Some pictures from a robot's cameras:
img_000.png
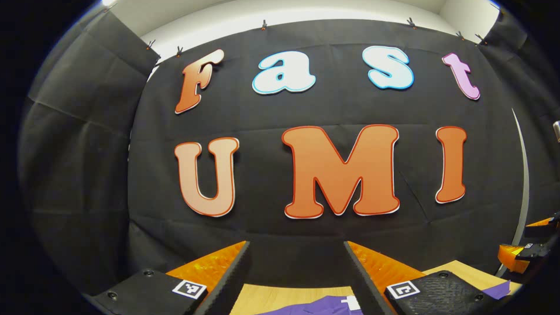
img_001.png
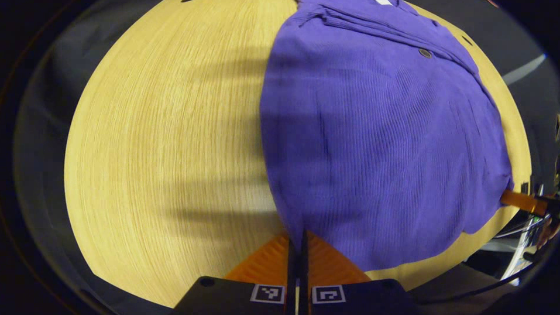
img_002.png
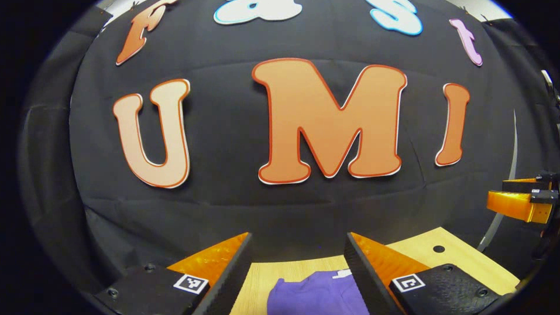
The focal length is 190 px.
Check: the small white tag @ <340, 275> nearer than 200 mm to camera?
no
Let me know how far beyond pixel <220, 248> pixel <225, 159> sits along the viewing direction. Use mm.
around 321 mm
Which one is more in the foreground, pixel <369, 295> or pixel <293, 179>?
pixel <369, 295>
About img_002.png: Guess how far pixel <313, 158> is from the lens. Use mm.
around 428 mm
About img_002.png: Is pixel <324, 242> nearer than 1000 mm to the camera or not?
yes
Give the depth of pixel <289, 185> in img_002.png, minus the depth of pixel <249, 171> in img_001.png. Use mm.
307 mm
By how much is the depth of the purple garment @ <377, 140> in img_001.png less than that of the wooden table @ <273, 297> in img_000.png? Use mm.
240 mm
